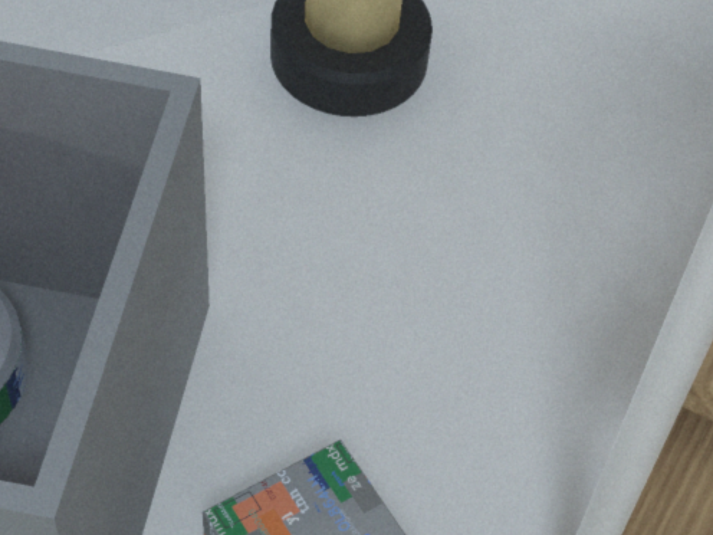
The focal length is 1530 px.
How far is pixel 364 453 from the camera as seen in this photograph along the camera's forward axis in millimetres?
725

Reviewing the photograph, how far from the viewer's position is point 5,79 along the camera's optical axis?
635 millimetres

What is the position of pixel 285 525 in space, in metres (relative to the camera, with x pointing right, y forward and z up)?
(-0.029, 0.617, -0.104)

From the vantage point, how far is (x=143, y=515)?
2.250ft

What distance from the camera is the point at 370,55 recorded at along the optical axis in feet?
2.698

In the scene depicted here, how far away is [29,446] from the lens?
71.3 centimetres

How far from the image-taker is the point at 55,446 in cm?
52.8

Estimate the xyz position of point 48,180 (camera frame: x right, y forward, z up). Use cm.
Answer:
(-13.7, 68.7, 3.9)

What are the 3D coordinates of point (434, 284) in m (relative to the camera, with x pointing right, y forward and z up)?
(0.040, 0.783, -0.008)

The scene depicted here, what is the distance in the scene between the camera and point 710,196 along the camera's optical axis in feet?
2.709

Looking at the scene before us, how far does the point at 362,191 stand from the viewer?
814mm

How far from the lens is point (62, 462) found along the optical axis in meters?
0.524
